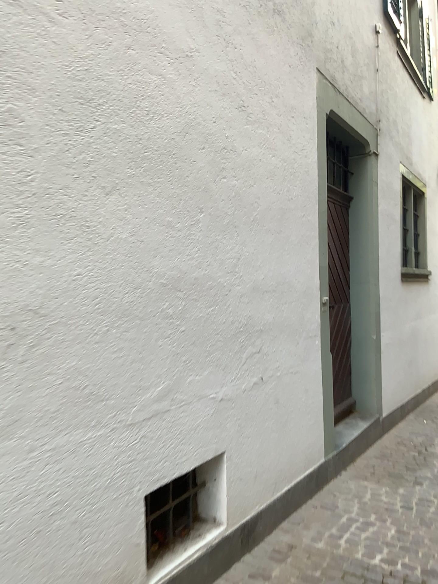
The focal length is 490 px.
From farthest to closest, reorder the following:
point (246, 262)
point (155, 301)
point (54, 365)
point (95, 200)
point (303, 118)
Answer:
1. point (303, 118)
2. point (246, 262)
3. point (155, 301)
4. point (95, 200)
5. point (54, 365)

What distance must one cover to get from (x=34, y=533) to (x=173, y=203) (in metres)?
1.39

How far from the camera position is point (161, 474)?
208 centimetres

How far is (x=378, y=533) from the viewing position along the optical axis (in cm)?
292

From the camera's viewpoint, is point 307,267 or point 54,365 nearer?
point 54,365

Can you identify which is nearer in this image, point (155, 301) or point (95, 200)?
point (95, 200)

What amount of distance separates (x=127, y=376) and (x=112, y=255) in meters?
0.48

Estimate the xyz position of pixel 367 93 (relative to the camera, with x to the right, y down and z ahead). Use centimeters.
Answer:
(147, -189, 480)

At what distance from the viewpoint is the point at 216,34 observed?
8.37 ft

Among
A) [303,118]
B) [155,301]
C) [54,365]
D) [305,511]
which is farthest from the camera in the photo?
[303,118]

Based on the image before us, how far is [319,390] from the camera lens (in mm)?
3629

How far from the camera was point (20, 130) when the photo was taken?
5.04ft

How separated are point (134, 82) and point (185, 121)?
0.36 m

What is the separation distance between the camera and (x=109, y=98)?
1.87 meters

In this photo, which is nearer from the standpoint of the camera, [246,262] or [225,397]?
[225,397]

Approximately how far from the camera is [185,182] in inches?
90.2

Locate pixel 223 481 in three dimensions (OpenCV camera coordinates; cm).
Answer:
(3, 101, 252)

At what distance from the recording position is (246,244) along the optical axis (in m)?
2.77

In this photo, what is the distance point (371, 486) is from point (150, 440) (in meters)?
2.33

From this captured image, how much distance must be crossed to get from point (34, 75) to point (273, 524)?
8.82 feet

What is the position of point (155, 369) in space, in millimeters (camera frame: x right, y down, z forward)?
(-268, 358, 2080)

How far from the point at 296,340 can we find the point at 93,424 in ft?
6.06

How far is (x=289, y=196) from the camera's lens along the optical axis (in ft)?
10.7
